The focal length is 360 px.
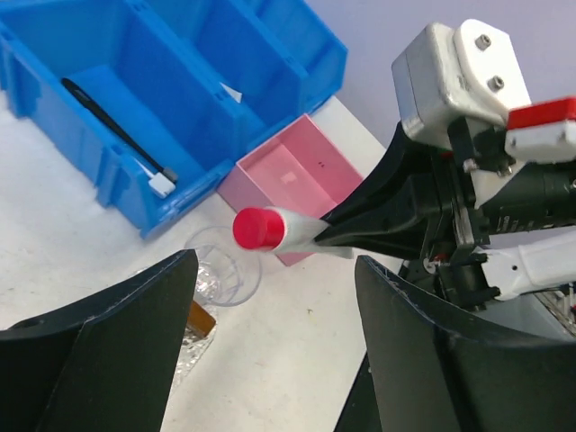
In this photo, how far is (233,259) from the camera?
17.97 inches

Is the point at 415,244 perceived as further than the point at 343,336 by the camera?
No

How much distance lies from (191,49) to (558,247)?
584 mm

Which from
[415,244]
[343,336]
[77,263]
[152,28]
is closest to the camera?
[415,244]

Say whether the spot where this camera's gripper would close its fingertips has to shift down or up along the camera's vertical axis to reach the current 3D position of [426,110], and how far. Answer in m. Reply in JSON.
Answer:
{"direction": "up", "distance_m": 0.057}

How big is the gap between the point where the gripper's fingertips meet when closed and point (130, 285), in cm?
6.1

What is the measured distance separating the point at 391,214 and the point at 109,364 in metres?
0.166

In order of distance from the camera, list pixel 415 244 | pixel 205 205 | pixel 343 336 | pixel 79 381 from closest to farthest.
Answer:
pixel 79 381, pixel 415 244, pixel 205 205, pixel 343 336

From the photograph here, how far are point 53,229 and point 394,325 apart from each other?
381 mm

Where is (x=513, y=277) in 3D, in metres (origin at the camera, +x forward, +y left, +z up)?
(0.444, -0.288, -0.073)

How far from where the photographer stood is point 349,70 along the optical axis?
2.364ft

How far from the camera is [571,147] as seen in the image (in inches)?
4.50

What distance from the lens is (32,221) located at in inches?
13.98

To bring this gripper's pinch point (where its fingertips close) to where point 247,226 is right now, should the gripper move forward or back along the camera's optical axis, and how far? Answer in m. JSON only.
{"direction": "forward", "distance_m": 0.065}

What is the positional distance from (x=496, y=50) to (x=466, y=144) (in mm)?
38

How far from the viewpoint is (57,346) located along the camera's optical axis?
0.204 ft

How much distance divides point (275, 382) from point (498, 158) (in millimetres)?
372

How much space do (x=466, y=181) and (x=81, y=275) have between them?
35.9cm

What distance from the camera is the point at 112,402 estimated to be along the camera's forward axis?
8.1 cm

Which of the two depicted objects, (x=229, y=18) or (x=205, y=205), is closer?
(x=205, y=205)

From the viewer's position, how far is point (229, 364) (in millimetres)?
401

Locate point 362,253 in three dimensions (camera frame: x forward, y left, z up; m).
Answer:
(0.574, -0.123, -0.054)

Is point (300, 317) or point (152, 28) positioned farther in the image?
point (300, 317)

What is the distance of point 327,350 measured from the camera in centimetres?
47.5

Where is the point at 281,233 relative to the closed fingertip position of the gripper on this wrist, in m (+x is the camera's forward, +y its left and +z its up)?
(0.071, -0.002, 0.009)

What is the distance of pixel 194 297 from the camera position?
40.6 cm

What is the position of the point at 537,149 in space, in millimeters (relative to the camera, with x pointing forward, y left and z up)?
(121, -87, 24)
